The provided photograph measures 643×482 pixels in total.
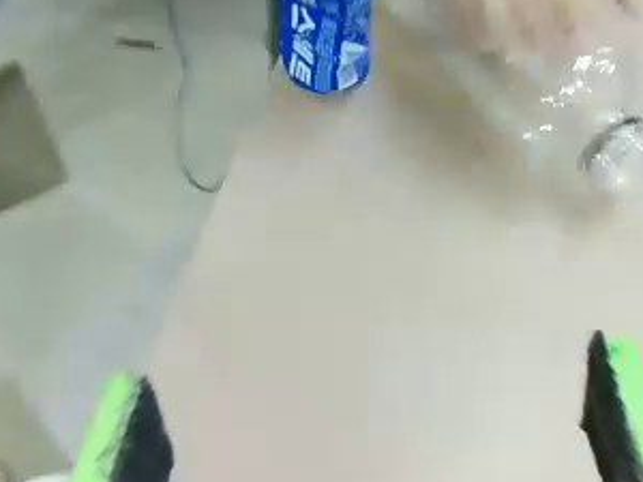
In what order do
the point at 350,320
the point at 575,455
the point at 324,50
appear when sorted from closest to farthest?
the point at 575,455 < the point at 350,320 < the point at 324,50

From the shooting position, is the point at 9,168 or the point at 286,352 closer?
the point at 286,352

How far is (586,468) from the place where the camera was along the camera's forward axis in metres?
0.342

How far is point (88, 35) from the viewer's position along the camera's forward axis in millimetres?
1718

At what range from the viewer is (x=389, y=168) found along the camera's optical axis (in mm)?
429

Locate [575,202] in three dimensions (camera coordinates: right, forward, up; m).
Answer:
(0.141, 0.416, 0.020)

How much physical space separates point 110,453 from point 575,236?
0.338m

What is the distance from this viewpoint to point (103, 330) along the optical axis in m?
1.331

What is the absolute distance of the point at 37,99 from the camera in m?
1.616

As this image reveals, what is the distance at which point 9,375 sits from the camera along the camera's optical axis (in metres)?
1.284

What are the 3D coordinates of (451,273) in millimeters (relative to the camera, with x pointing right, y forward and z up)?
(66, 395, -17)

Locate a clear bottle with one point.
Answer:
(558, 97)

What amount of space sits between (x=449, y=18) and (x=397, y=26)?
0.034 metres

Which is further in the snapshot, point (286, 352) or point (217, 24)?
point (217, 24)

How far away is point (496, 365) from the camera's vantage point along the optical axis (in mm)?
370

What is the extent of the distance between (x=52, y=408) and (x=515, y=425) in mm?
1073

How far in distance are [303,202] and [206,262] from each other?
0.062 metres

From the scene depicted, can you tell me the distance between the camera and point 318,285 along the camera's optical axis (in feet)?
1.293
